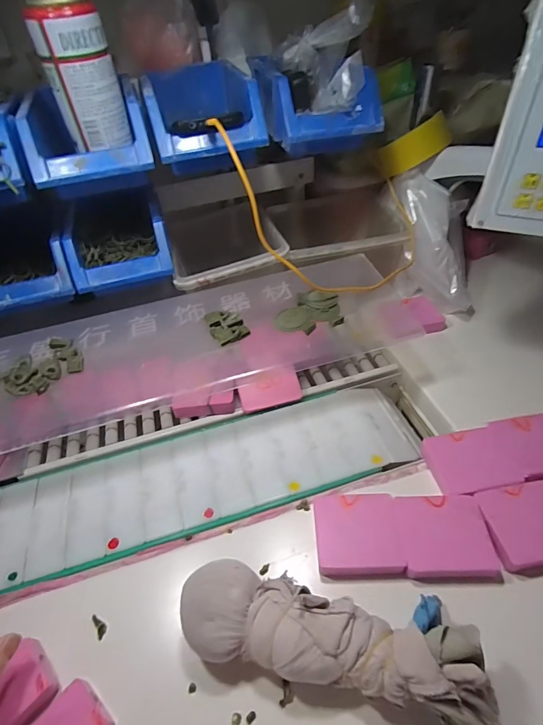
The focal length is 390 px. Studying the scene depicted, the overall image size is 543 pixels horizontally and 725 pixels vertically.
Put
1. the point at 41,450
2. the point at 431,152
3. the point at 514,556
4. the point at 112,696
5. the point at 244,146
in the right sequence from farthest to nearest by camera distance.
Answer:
the point at 431,152 > the point at 41,450 > the point at 244,146 > the point at 514,556 > the point at 112,696

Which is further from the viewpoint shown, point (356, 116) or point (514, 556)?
point (356, 116)

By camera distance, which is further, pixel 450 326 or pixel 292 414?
pixel 450 326

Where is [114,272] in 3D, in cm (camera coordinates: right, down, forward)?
(-20.2, -11.5, 49.8)

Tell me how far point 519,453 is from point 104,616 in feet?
1.43

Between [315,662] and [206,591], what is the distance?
94 millimetres

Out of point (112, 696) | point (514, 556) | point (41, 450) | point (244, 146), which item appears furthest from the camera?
point (41, 450)

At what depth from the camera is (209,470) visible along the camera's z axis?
0.43 metres

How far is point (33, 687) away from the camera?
0.29m

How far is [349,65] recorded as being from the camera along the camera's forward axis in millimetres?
483

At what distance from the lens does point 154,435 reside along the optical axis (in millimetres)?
486

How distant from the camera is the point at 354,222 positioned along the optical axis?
2.288 feet

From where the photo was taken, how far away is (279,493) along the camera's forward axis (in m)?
0.41

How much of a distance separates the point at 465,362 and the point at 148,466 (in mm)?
454

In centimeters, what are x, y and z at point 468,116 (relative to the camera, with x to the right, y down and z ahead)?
(30.2, -37.7, 59.6)

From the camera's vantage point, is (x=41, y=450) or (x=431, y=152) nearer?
(x=41, y=450)

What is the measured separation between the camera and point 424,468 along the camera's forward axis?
0.43 m

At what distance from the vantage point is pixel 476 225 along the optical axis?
1.281ft

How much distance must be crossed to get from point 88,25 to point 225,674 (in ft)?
1.90

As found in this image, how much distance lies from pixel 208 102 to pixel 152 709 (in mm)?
687

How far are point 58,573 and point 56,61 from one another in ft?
1.60

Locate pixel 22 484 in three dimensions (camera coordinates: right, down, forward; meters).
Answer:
(-0.285, 0.139, 0.443)

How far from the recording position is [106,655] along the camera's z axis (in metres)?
0.33
